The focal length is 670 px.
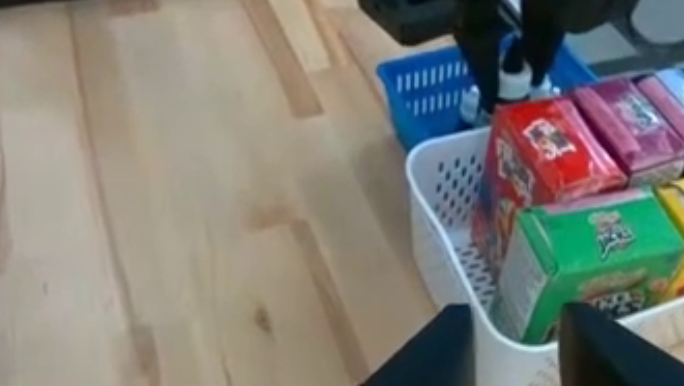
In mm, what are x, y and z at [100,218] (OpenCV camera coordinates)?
(-152, 18, 470)

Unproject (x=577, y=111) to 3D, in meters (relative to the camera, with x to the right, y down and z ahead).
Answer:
(0.129, -0.045, 0.359)

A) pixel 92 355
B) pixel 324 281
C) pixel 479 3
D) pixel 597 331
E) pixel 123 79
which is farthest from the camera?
pixel 123 79

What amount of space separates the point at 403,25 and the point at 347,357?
19.1 centimetres

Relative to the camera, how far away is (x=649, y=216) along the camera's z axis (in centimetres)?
30.1

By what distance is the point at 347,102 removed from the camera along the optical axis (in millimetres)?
548

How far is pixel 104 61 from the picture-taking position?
22.82 inches

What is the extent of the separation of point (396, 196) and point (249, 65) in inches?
7.12

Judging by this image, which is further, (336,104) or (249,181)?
(336,104)

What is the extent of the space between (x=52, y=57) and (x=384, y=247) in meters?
0.316

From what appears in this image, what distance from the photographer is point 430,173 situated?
407mm

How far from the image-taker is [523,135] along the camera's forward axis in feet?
1.126

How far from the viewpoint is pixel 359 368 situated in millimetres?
393

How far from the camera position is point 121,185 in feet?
1.607

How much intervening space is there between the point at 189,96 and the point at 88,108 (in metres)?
0.071

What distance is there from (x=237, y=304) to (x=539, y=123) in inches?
8.29

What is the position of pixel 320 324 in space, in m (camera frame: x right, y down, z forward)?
(-0.012, 0.079, 0.413)

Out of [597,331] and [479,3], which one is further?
[479,3]

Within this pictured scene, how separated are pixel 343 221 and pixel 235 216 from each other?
71 mm

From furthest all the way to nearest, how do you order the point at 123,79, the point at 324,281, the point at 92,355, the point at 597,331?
the point at 123,79 > the point at 324,281 > the point at 92,355 > the point at 597,331

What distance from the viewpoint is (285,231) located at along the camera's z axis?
462 millimetres

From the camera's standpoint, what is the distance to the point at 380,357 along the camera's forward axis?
39.8 centimetres

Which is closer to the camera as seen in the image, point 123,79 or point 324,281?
point 324,281
